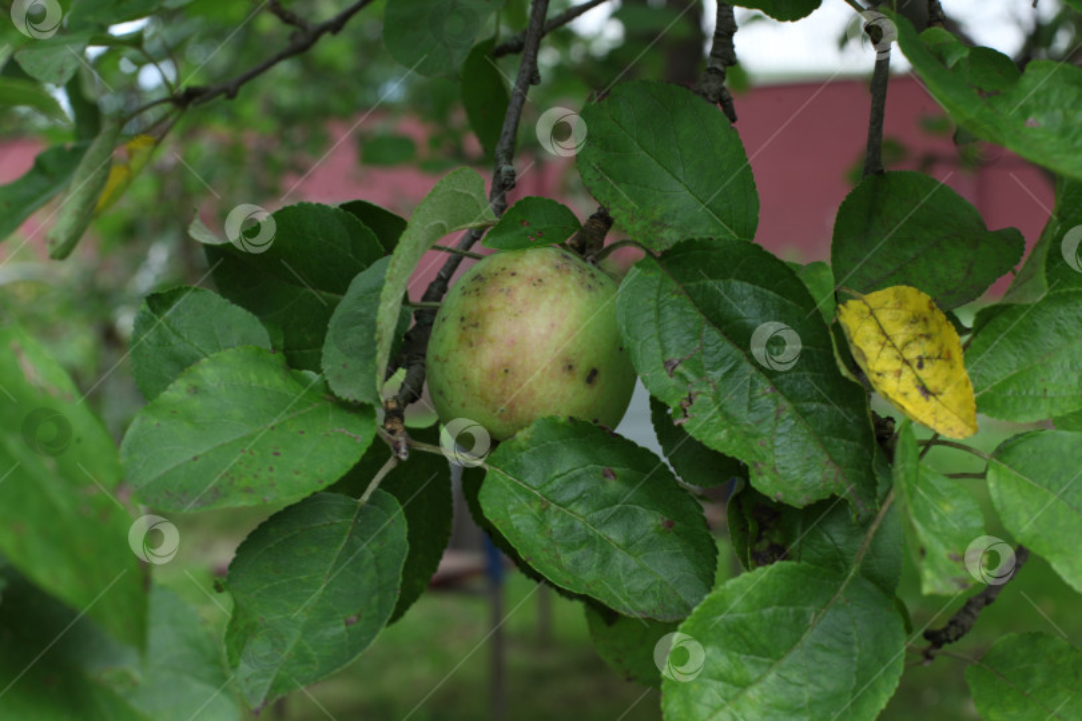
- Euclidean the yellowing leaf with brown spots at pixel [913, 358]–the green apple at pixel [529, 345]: 11.3 cm
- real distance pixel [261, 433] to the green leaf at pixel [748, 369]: 13.7 cm
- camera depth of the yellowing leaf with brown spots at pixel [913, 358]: 38.9 cm
